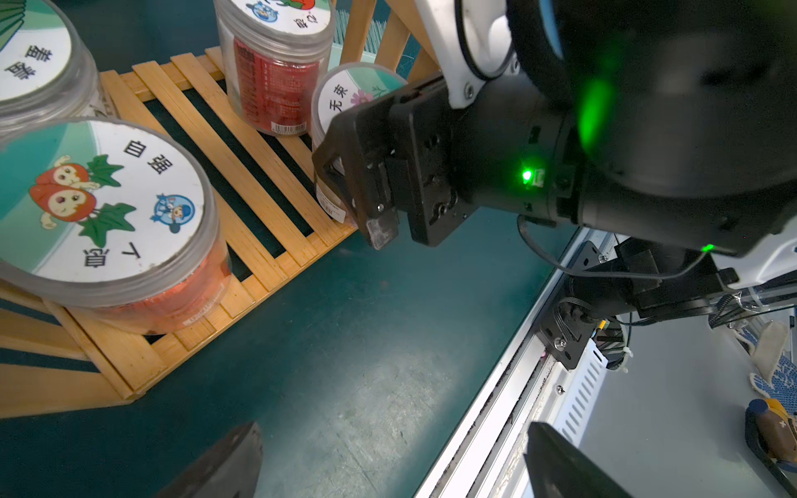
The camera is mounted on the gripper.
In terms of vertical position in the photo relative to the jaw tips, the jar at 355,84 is further up.
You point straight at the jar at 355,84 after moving 3 cm to the left and 11 cm up.
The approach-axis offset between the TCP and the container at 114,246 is 4 cm.
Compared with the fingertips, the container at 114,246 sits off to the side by 11 cm to the left.
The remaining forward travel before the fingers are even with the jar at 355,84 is 16 cm.
